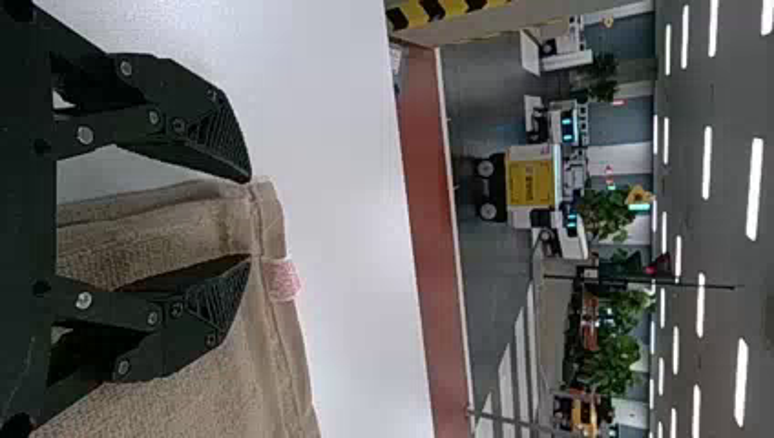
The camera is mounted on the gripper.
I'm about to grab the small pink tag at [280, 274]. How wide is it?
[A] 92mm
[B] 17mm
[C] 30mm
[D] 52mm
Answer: B
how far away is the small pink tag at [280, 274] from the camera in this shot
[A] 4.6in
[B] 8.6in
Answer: B
